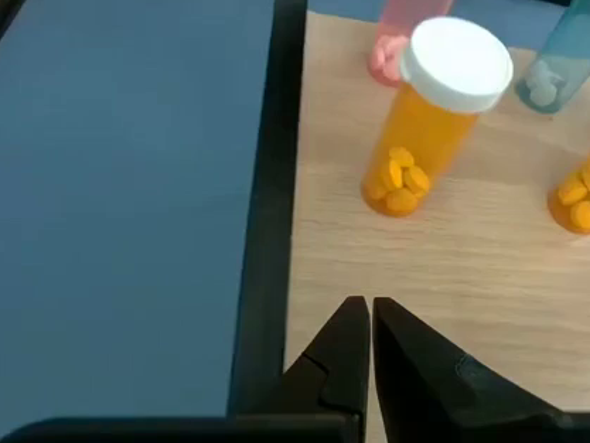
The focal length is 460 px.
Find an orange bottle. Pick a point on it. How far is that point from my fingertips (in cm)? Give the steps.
Where the fingertips would meet: pixel (376, 322), depth: about 10.9 cm
Orange bottle: pixel (430, 119), depth: about 12.1 cm
Ahead = object depth - fingertip depth = 12.1 - 10.9 = 1.2 cm
Right of the fingertips: about 1.5 cm
Down from the fingertips: about -5.1 cm
Straight-line distance = sqrt(ahead^2 + right^2 + down^2) = sqrt(1.2^2 + 1.5^2 + (-5.1)^2) = 5.4 cm
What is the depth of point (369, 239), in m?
0.155
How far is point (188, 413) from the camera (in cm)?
25.4
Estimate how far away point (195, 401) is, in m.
0.258
